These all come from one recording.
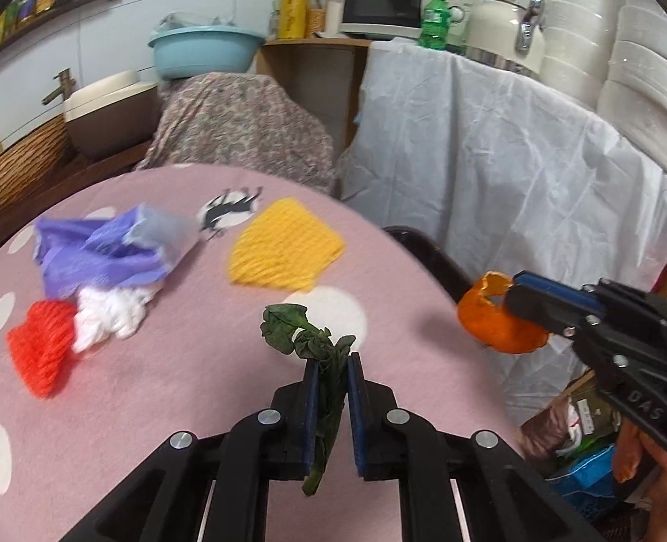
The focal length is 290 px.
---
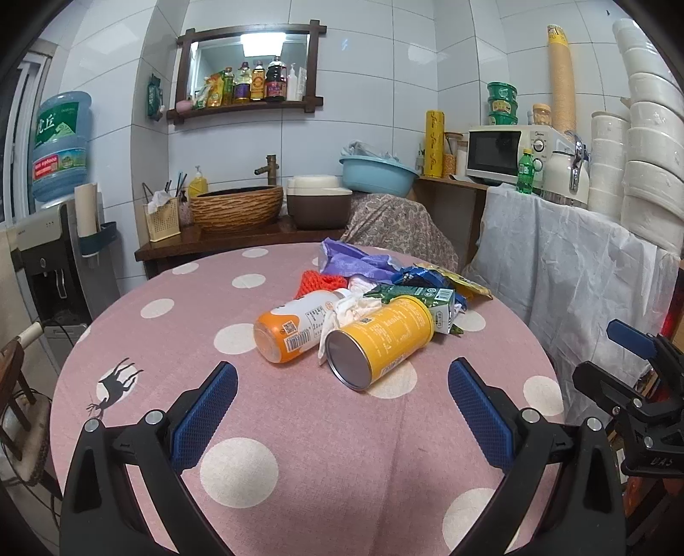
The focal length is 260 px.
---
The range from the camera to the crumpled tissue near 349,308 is 310 mm.
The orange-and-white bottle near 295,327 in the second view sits 276 mm from the camera.
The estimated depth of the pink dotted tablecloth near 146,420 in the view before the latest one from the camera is 140 mm.
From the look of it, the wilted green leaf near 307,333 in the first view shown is 123 mm from the camera.
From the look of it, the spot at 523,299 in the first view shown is 121 mm from the camera.
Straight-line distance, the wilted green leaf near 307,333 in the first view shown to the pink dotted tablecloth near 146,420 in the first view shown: 133 mm.
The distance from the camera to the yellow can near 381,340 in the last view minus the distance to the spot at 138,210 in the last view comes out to -496 mm.
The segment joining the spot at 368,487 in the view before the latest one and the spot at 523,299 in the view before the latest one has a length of 133 mm.
